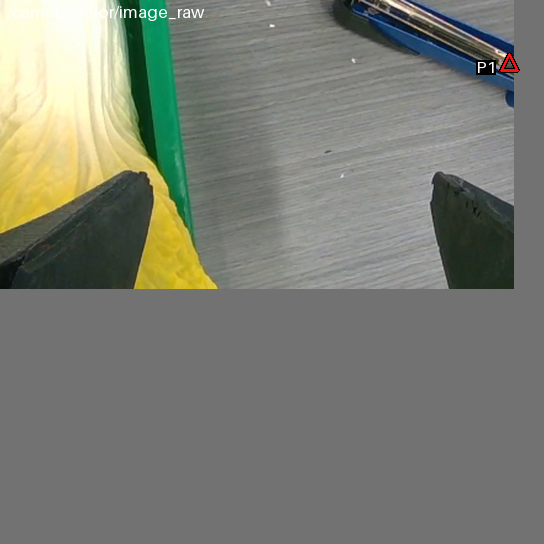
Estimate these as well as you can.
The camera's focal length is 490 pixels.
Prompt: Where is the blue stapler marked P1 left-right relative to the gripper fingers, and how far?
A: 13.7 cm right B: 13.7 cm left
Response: A

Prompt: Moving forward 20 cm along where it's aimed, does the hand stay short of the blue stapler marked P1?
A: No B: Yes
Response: A

